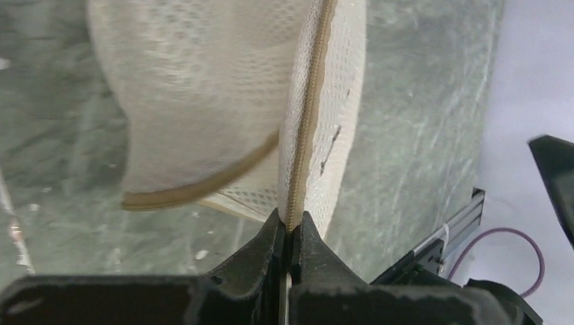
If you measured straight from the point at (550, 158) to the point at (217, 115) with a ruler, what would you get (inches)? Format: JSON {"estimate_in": 8.3}
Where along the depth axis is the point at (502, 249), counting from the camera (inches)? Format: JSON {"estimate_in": 24.8}
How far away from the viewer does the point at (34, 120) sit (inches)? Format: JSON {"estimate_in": 6.1}
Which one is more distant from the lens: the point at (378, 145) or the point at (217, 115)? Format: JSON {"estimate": "point at (378, 145)"}
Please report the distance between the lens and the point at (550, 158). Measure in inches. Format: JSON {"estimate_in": 8.5}
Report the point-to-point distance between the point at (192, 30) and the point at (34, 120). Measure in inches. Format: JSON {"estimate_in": 3.2}
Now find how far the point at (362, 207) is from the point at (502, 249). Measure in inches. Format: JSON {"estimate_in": 17.8}
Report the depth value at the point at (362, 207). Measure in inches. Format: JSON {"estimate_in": 13.8}
